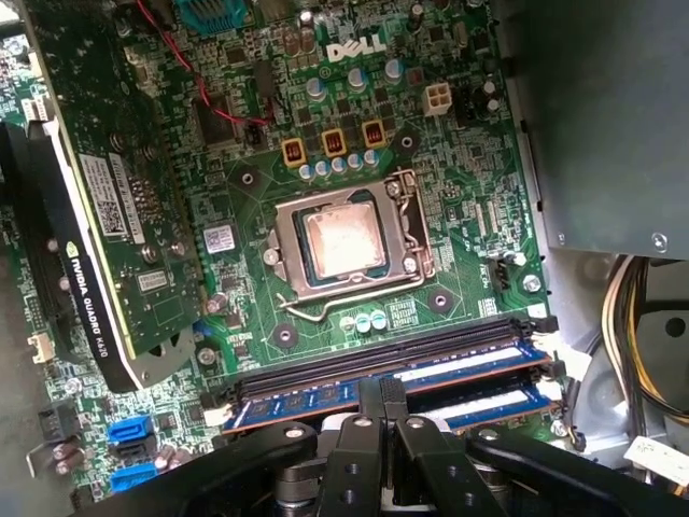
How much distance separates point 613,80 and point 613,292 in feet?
0.321

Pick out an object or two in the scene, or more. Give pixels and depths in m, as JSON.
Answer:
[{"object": "motherboard", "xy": [452, 215], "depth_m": 0.198}]

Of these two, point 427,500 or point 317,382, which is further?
point 317,382

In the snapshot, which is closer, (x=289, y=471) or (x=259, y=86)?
(x=289, y=471)

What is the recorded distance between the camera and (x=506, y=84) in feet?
0.638

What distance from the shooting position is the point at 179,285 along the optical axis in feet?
0.561

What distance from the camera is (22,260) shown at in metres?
0.201

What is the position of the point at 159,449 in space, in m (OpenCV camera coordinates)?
(-0.090, 0.091, 0.206)

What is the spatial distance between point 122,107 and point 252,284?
9.0 centimetres

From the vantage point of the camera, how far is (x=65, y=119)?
0.410 feet

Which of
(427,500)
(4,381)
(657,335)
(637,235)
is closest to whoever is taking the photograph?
(427,500)

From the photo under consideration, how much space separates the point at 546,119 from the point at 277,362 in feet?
0.536

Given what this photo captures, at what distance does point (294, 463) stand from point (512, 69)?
192 mm

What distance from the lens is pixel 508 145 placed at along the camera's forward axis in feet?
0.640

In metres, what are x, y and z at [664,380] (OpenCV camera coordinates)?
(0.162, 0.060, 0.213)

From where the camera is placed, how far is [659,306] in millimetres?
209

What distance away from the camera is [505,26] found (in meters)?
0.197

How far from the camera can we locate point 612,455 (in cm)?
21.1
